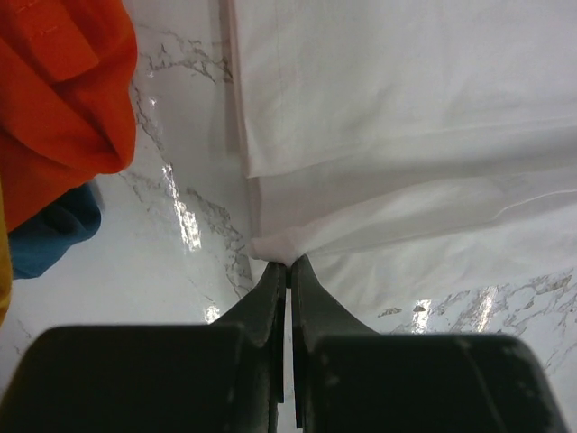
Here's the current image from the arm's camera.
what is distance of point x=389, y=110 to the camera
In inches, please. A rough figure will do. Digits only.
6
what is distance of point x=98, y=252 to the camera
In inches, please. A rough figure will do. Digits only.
6
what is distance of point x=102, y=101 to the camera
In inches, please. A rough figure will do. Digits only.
4
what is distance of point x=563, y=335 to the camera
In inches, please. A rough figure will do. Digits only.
11
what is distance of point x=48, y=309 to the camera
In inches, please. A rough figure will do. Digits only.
6
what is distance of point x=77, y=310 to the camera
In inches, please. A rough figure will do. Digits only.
7
